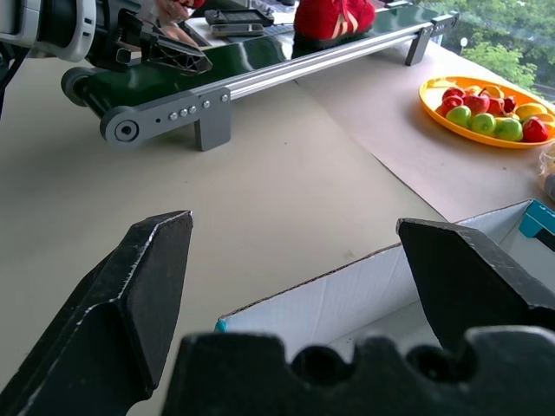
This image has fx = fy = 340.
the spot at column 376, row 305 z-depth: 22.1 cm
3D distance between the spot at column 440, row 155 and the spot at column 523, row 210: 19.1 cm
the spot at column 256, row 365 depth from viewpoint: 4.6 cm
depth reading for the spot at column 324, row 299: 17.5 cm
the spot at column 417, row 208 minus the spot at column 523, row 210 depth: 10.7 cm
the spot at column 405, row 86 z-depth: 52.2 cm
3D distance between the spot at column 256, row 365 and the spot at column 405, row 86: 55.8 cm
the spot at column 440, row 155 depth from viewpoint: 39.7 cm
